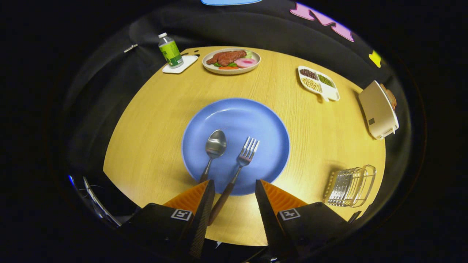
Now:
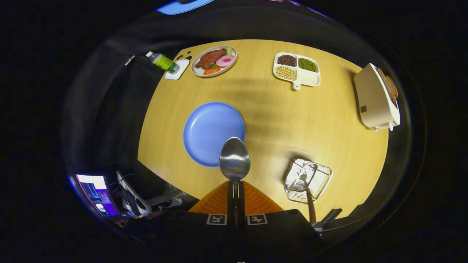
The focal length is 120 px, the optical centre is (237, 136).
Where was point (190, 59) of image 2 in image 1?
[199, 56]
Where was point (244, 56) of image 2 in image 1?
[264, 62]
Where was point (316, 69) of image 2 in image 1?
[333, 85]
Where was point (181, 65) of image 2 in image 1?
[186, 60]
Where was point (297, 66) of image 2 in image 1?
[319, 80]
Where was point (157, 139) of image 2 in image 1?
[134, 146]
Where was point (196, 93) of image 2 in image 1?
[206, 90]
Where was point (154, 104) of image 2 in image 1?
[140, 98]
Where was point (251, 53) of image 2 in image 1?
[271, 61]
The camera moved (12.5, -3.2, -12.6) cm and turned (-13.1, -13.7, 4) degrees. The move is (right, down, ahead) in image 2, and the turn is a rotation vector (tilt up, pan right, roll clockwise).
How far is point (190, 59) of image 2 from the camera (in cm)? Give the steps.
In image 1: (199, 56)
Lens distortion: too large to triangulate
Depth by eye ≈ 47.2 cm
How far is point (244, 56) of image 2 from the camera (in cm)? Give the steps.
In image 1: (264, 62)
Lens distortion: too large to triangulate
Depth by eye ≈ 37.8 cm
